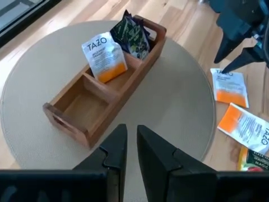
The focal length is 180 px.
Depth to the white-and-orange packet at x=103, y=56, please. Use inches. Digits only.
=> 11.5
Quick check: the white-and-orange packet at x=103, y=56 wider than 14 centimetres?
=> No.
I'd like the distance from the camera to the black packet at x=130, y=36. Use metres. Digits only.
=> 0.315
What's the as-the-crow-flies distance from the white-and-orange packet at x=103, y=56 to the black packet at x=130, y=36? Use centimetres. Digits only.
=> 6.5
